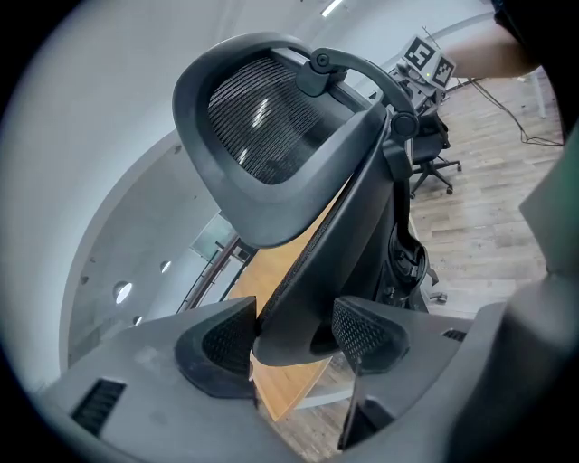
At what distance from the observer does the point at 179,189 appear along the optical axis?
305.8cm

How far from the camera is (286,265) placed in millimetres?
666

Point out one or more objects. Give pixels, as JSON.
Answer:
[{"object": "chair", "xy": [263, 146]}]
